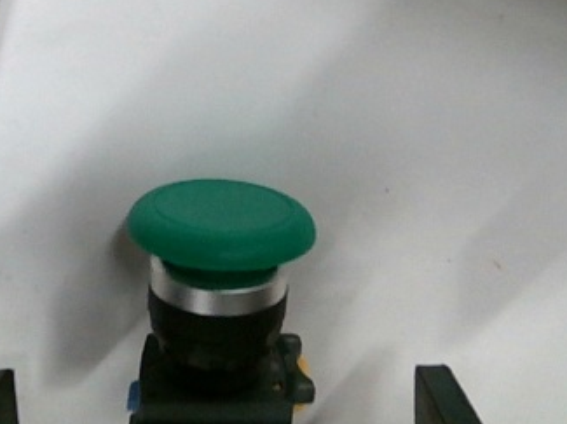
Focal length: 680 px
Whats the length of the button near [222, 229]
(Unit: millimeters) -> 40 millimeters
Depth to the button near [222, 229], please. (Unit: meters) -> 0.139 meters
